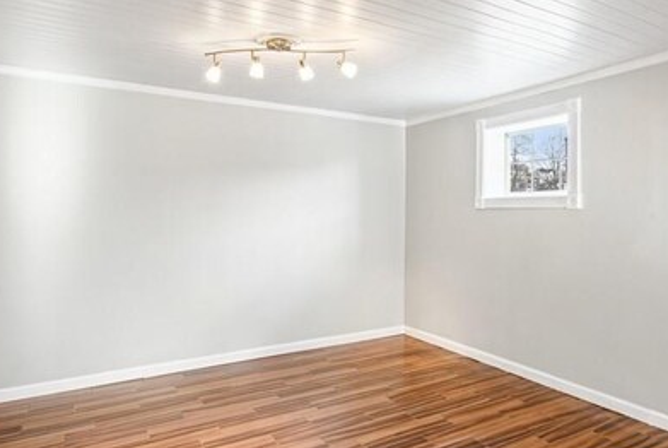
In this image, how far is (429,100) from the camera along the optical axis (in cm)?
421

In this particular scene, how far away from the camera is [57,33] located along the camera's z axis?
2770 mm

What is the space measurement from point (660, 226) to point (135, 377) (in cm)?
382

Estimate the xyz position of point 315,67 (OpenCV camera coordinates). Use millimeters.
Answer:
(-123, -1079, 3326)

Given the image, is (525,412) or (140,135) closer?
(525,412)

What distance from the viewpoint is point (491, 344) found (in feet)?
13.6

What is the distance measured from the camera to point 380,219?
198 inches

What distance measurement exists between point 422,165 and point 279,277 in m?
1.82

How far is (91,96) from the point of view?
367 cm

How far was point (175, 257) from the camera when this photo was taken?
13.2 ft

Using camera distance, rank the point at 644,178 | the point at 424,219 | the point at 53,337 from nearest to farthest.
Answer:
the point at 644,178 < the point at 53,337 < the point at 424,219

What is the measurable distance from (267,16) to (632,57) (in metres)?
2.26

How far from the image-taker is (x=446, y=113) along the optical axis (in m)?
4.58

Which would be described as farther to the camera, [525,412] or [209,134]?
[209,134]

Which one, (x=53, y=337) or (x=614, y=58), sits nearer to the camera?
(x=614, y=58)

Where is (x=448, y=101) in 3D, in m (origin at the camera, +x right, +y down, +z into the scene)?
(1.02, -1.09, 4.26)

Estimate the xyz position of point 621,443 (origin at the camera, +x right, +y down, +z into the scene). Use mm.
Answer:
(1615, 1225, 2735)

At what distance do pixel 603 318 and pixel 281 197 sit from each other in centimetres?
275

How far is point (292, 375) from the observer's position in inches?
156

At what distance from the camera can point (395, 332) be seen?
517 centimetres

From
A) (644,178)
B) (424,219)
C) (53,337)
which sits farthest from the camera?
(424,219)

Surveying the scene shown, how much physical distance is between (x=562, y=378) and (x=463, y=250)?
134cm

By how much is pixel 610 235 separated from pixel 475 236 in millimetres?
1246
